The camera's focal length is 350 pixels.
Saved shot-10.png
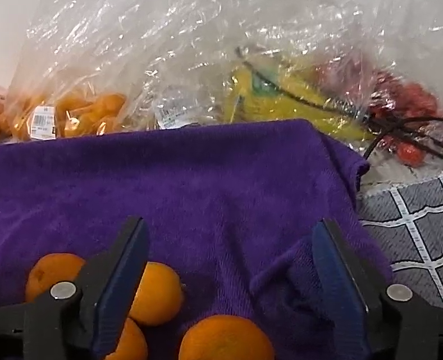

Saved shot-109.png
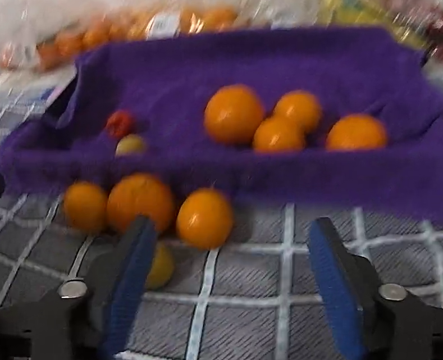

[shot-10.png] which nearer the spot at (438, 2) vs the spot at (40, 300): The spot at (40, 300)
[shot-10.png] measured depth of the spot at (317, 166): 217 mm
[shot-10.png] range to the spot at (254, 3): 266 mm
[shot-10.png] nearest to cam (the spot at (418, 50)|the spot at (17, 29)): The spot at (418, 50)
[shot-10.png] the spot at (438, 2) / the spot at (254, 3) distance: 219 mm
